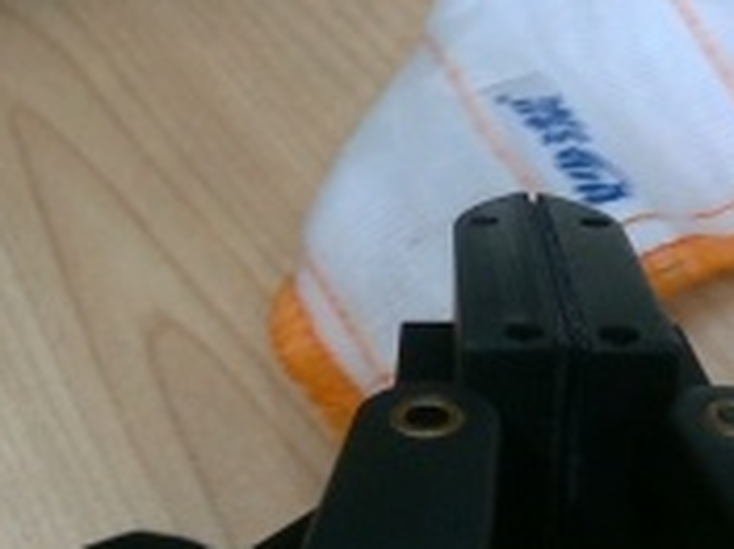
The camera is separated from point (501, 31) by 15 centimetres.
From where the picture was taken, point (102, 111) is about 16 centimetres away.
The estimated distance from point (710, 488) to point (73, 295) is 11 centimetres.
As for point (73, 295) and point (710, 488), the farther away is point (73, 295).
Measured in 3D, the distance from point (367, 27) to point (476, 387) is 10 centimetres.
The image puts point (476, 387) at a depth of 8 centimetres.
Point (367, 27) is more remote from the camera than point (98, 375) by 3 centimetres.
Point (501, 31) lies at a distance from point (102, 111) of about 7 centimetres.
